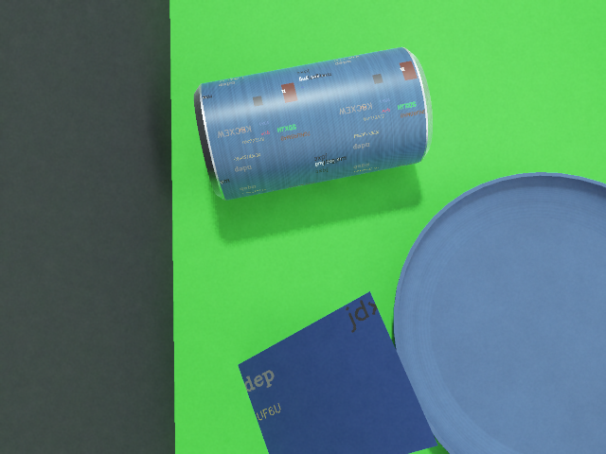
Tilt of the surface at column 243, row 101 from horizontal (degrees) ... 5 degrees
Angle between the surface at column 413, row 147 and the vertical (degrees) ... 21 degrees
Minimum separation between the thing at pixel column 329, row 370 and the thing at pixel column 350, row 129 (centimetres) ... 7 cm
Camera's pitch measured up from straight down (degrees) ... 18 degrees
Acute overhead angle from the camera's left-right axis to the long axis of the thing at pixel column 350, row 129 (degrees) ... 12 degrees
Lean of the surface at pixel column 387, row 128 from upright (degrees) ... 46 degrees
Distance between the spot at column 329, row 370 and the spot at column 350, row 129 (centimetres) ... 12 cm
